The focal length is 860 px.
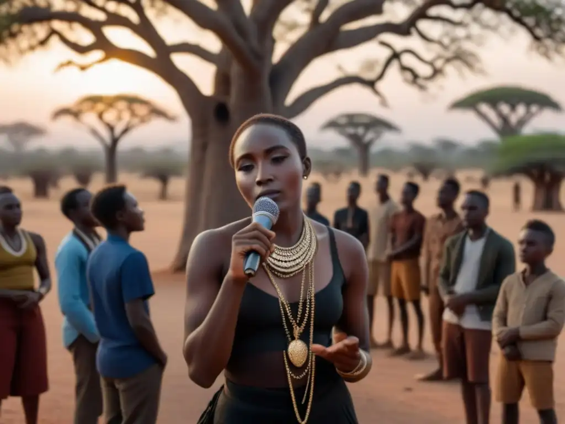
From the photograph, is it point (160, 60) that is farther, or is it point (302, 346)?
point (160, 60)

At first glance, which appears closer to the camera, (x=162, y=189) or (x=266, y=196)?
(x=266, y=196)

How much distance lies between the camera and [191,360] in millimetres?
2266

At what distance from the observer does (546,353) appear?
4.66 meters

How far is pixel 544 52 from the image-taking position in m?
16.5

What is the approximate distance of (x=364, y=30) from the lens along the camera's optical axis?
1499 centimetres

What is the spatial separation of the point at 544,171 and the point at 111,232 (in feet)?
99.9

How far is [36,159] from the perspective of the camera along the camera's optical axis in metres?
68.8

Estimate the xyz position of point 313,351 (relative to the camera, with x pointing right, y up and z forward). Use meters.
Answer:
(0.08, -0.36, 2.21)

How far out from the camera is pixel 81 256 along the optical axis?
5.00 m

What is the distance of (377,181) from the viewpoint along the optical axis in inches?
341

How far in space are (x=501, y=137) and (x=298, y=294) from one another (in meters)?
47.5

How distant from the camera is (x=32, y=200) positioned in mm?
39719

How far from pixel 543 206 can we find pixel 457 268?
26852mm

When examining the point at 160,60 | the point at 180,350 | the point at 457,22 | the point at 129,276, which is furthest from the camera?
the point at 457,22

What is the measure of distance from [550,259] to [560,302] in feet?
40.2

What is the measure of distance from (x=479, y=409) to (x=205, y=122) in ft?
31.7

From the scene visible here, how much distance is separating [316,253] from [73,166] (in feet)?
199

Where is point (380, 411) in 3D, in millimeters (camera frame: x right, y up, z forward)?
(700, -1413, 6102)

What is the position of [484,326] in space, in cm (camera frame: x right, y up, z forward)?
(127, -72, 538)

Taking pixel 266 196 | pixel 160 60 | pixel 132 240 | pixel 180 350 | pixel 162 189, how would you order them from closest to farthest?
pixel 266 196 → pixel 180 350 → pixel 160 60 → pixel 132 240 → pixel 162 189

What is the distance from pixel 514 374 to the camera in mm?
4754

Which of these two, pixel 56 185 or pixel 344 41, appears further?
pixel 56 185
